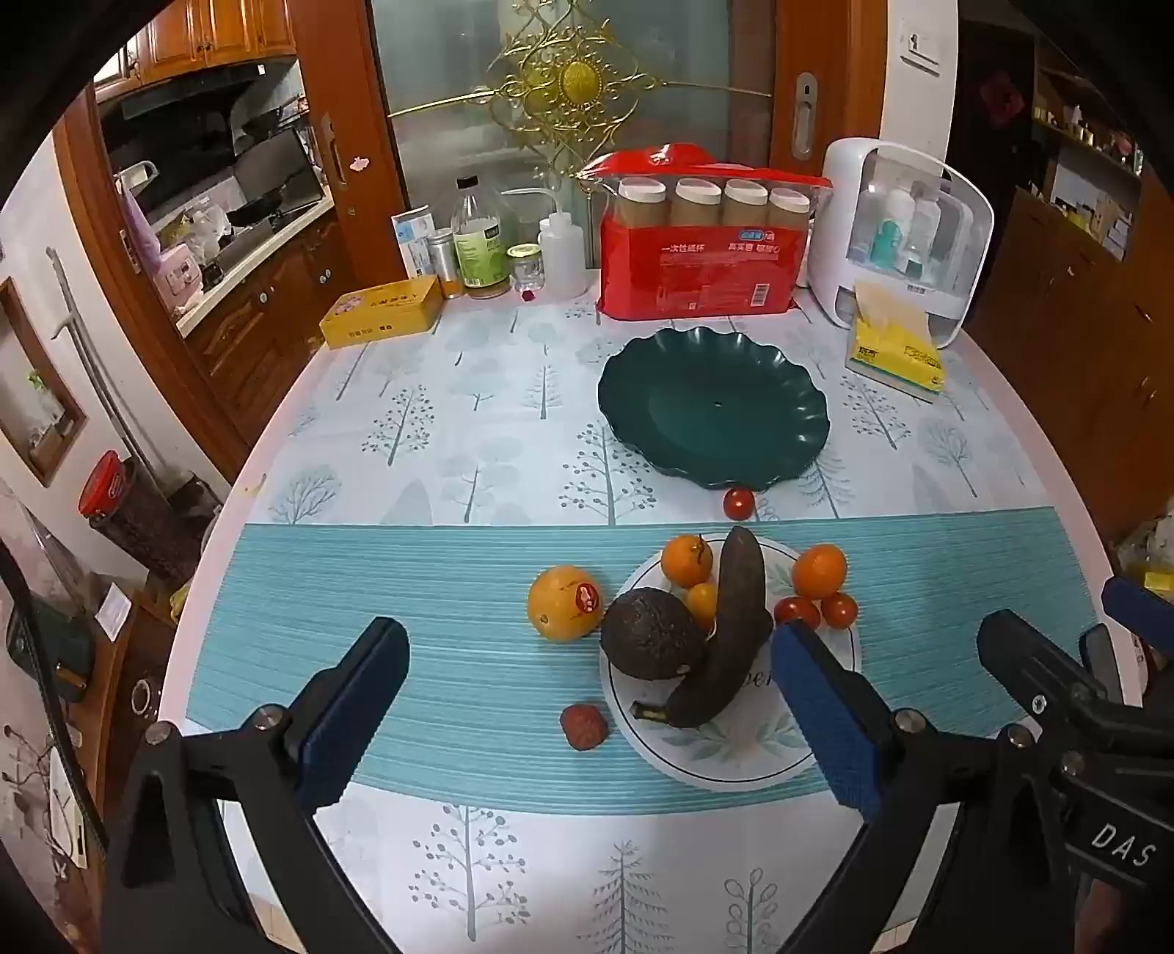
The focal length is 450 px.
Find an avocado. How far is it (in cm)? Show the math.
Location: (650, 632)
Endpoints: (615, 667), (685, 605)
Apparent size = sqrt((685 - 615)^2 + (667 - 605)^2) = 94 px
Actual size: about 5.9 cm
Depth = focal length * actual size / apparent size = 450 * 5.9 / 94 = 28.2 cm
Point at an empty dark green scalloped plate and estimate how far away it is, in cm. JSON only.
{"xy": [712, 408], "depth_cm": 45.2}
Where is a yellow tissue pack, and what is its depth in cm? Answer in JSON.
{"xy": [892, 346], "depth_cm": 44.6}
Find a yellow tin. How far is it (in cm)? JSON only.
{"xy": [382, 312], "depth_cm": 56.9}
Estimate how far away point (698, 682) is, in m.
0.261
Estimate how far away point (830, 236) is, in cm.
48.4
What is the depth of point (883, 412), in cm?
45.0
